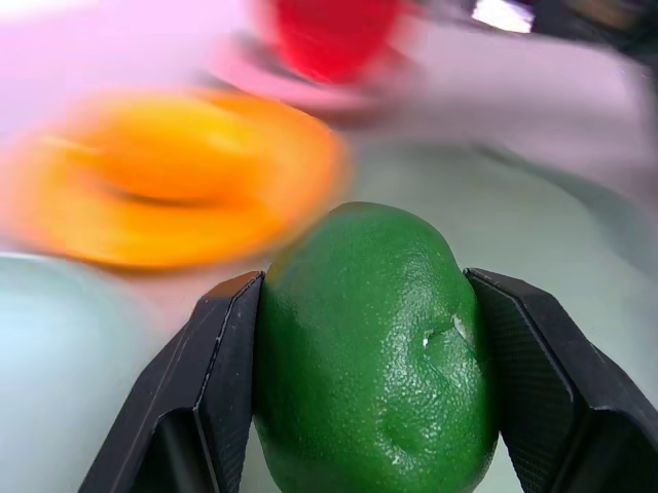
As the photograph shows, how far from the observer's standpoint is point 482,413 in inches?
2.91

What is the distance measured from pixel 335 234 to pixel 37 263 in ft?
0.509

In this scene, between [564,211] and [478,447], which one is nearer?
[478,447]

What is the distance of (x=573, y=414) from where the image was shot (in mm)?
59

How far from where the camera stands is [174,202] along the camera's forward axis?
8.43 inches

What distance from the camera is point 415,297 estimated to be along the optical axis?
0.077 meters

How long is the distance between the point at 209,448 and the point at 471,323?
0.176 feet

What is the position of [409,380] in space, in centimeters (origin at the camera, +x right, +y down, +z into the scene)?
(1.4, 2.3, 7.0)

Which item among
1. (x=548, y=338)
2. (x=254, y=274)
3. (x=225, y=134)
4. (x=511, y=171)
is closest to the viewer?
(x=548, y=338)

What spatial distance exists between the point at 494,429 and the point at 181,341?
5.9 cm

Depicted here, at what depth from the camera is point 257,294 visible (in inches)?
3.63

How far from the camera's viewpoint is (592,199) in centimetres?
25.7

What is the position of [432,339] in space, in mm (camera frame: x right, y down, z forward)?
(19, 17, 75)

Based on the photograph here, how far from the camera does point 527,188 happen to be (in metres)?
0.262

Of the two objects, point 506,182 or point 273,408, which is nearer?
point 273,408

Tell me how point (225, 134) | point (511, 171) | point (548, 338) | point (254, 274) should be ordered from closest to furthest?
point (548, 338) < point (254, 274) < point (225, 134) < point (511, 171)

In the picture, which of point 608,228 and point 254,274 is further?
point 608,228

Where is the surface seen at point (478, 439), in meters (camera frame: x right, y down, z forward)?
(0.027, 0.034, 0.072)

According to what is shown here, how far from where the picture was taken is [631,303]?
191 mm

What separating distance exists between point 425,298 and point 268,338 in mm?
32

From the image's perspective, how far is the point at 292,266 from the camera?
8.8cm

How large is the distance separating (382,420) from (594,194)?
10.29 inches
